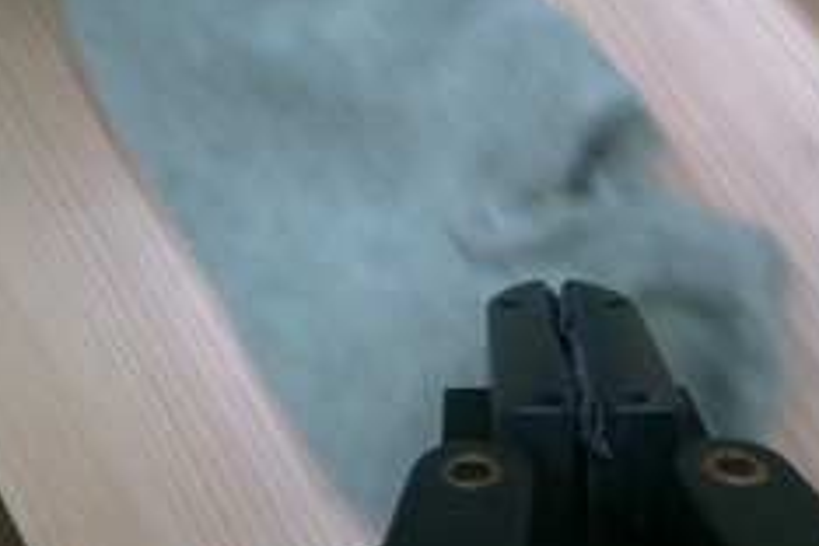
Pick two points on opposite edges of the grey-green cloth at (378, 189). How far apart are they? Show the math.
Actual span ≈ 8.4 cm
Opposite edges: (218, 285), (597, 59)
Span in the image = √((597 - 218)² + (285 - 59)²) = 441 px
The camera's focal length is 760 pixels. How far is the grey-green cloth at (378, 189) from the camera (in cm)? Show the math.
Depth = focal length · actual span / span in the image = 760 · 8.4 / 441 = 14.5 cm
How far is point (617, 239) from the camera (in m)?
0.130
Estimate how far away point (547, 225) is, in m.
0.133
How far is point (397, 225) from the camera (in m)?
0.143
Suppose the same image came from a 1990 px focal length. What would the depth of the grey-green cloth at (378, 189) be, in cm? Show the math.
Depth = focal length · actual span / span in the image = 1990 · 8.4 / 441 = 37.9 cm
